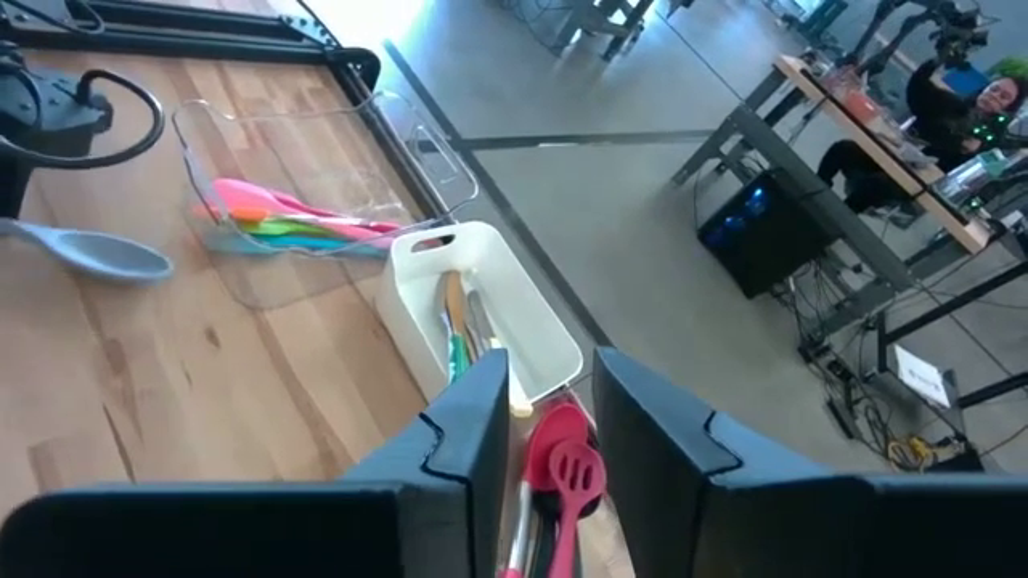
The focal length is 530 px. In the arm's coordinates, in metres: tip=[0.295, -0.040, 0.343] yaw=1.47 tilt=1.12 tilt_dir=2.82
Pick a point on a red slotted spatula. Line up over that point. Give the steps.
Red slotted spatula: at (566, 466)
Where the gripper would land: below the image
Gap right in the image ≈ 0.187 m
Gap up in the image ≈ 0.129 m
Image right, in the arm's axes = (cos(yaw), sin(yaw)) = (cos(1.47), sin(1.47)) = (0.101, 0.995)
Image up, in the arm's axes = (-sin(yaw), cos(yaw)) = (-0.995, 0.101)
Move = gap right × image right + gap up × image up = 0.187 × (0.101, 0.995) + 0.129 × (-0.995, 0.101) = (-0.109, 0.199) m
Target = tip + move = (0.295, -0.040) + (-0.109, 0.199) = (0.186, 0.159) m
Length of the move = √((-0.109)² + 0.199²) = 0.227 m
Lined up to begin with (within 0.02 m)? 0.227 ≥ 0.02, so no
